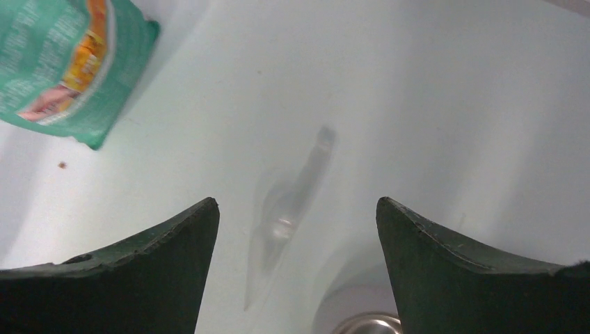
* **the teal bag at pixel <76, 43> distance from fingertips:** 29 cm
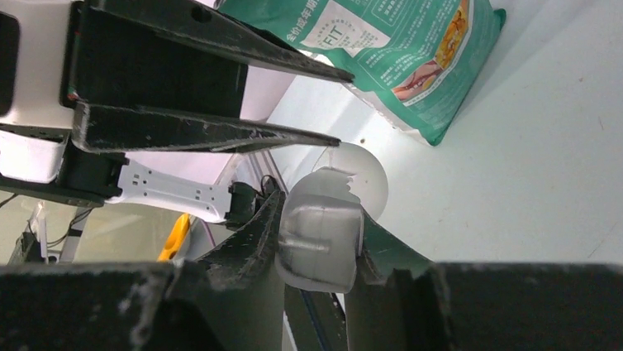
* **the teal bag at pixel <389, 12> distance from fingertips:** 24 cm
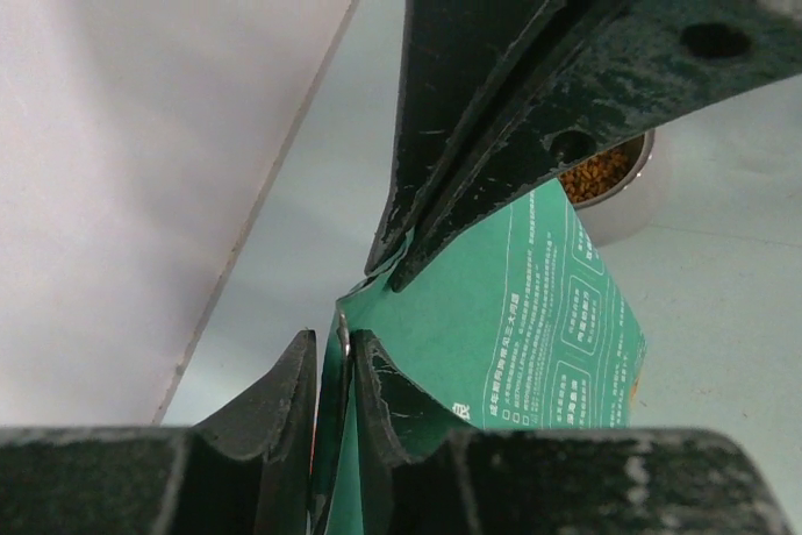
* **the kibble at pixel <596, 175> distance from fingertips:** 39 cm
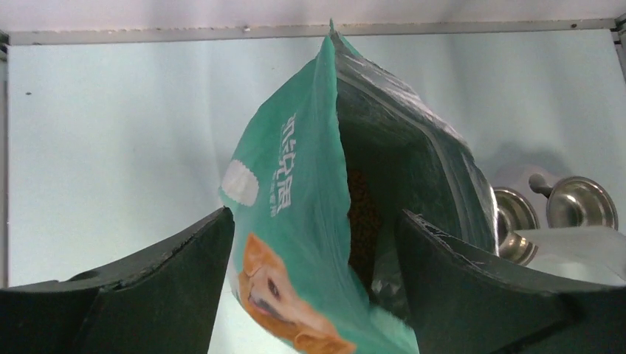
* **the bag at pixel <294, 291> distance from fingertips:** 6 cm
